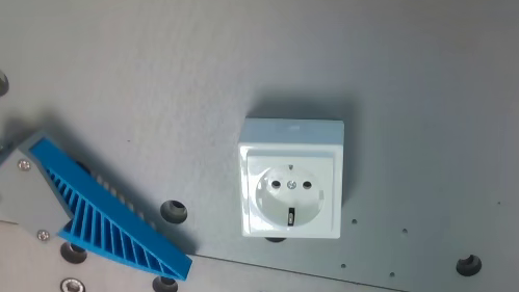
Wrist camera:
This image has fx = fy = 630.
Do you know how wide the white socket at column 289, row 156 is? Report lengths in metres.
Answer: About 0.057 metres
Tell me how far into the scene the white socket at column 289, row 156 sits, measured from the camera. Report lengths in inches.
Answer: About 13.7 inches
